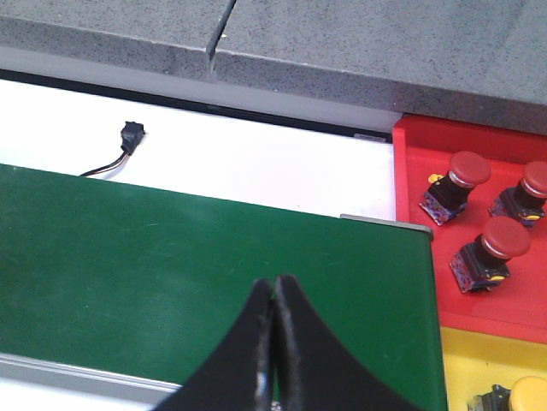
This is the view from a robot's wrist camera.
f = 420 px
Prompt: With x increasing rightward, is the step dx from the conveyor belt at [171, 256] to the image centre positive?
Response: Yes.

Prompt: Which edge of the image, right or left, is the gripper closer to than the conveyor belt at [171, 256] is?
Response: Right.

